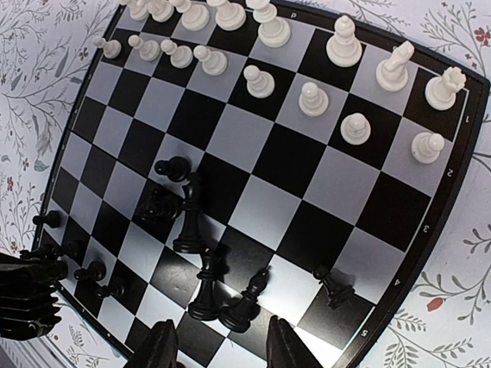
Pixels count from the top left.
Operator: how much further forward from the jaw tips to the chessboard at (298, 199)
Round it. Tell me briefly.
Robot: Approx. 7 centimeters.
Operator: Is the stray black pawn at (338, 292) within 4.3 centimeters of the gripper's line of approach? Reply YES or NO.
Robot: NO
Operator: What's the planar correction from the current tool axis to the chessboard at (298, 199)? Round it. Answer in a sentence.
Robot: Adjust 4 centimeters right and 1 centimeter up.
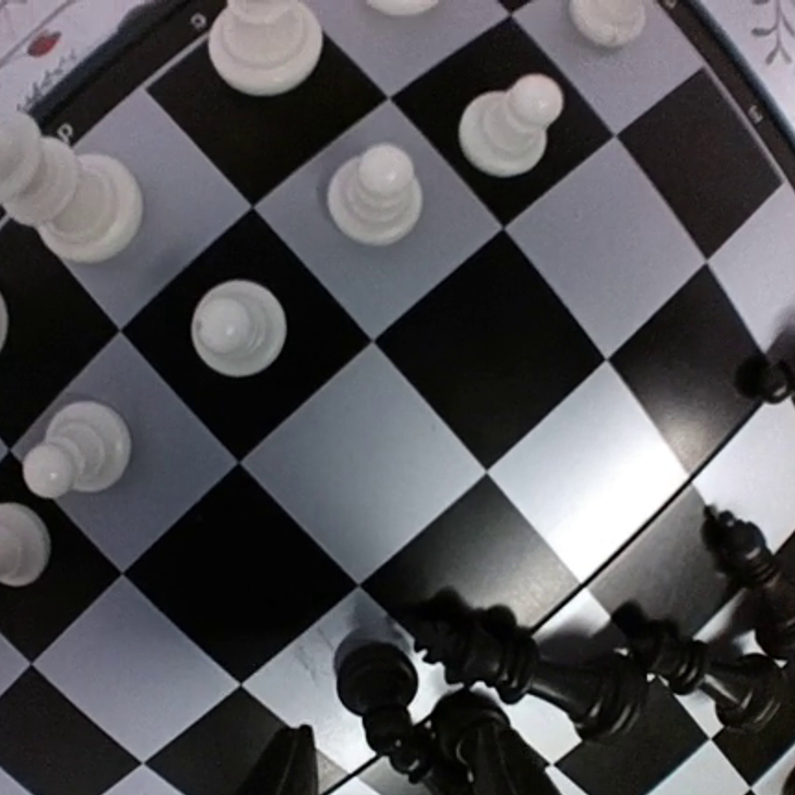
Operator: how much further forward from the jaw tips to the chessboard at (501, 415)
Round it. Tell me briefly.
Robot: Approx. 4 centimeters.
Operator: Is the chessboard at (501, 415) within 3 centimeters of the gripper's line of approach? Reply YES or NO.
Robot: NO
